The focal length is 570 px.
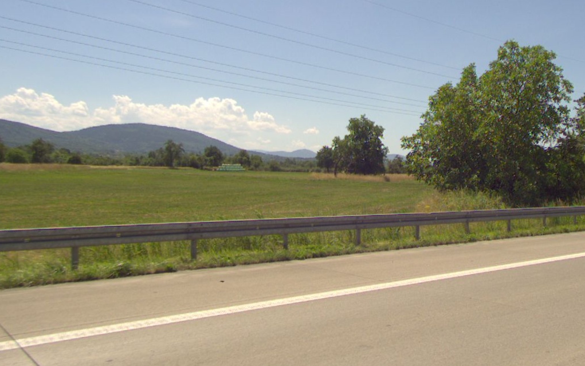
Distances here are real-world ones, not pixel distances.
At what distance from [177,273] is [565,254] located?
7590mm

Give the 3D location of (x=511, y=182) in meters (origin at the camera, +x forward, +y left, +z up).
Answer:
(30.16, -12.10, 0.00)

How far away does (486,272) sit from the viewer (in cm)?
898

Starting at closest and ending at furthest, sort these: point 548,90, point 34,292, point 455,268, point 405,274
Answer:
1. point 34,292
2. point 405,274
3. point 455,268
4. point 548,90

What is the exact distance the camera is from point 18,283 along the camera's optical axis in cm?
846

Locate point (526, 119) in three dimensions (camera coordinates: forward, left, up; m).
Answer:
(30.94, -13.25, 3.48)

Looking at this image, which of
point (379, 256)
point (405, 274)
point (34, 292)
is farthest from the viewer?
point (379, 256)

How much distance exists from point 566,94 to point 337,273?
2970 centimetres

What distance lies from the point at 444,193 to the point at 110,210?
1898 cm

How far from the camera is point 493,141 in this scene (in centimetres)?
3203

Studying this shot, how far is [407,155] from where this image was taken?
1487 inches

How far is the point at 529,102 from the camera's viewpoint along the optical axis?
32.6m

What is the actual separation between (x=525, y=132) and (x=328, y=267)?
88.9 feet

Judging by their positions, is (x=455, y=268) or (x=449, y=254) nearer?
(x=455, y=268)

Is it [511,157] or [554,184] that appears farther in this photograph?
[554,184]

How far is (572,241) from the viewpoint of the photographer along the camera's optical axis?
13.7m

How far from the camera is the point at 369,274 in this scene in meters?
9.00

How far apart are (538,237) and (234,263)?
8843 mm

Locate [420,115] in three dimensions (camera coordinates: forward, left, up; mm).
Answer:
(40599, -9405, 4750)

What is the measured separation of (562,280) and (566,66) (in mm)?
30523

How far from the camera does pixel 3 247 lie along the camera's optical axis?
345 inches

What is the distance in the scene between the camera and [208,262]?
33.2 feet

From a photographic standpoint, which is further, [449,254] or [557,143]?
[557,143]
